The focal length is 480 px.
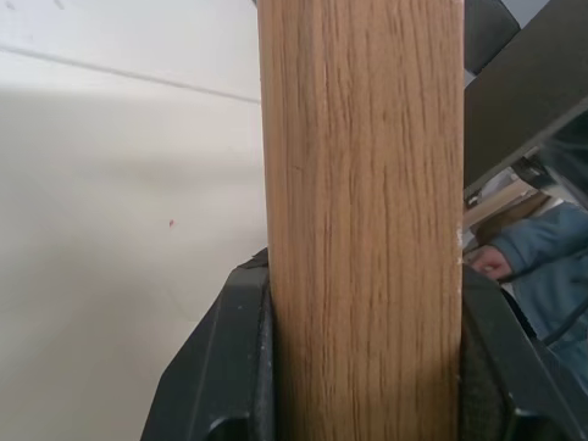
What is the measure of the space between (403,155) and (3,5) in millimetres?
322

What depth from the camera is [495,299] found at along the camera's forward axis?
0.07 metres

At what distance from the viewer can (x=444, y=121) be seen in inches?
2.77

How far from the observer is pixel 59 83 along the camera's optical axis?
297mm

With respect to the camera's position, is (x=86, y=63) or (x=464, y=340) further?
(x=86, y=63)

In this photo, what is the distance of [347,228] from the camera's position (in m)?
0.07

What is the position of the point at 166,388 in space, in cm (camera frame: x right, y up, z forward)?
(-1.6, -2.2, 6.2)

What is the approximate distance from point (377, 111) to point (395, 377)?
0.127 feet

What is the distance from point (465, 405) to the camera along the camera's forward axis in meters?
0.07

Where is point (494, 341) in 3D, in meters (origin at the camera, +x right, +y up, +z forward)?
(0.027, -0.017, 0.064)

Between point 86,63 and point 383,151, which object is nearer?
point 383,151

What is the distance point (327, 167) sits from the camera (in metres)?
0.07

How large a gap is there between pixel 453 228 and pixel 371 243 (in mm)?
12

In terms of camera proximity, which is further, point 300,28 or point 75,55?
point 75,55

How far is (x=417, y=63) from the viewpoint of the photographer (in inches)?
2.75

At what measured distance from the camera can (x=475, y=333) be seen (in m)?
0.07

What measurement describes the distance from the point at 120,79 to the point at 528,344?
0.35m

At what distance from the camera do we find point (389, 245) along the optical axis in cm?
6.9

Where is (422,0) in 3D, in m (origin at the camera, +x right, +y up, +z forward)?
(0.019, 0.032, 0.070)
